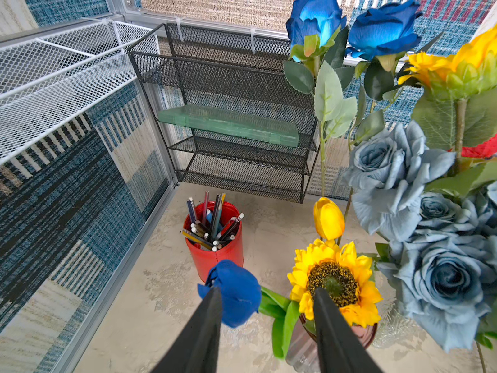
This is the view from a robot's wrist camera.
Find the depth of the yellow tulip bud at (x=328, y=218). Measure in cm. Just the number.
22.6
The yellow tulip bud at (x=328, y=218) width? Measure in cm. Just the number.
3.2
which of the sunflower at (x=335, y=281) and the blue bud at (x=235, y=292) does the camera see from farther away
sunflower
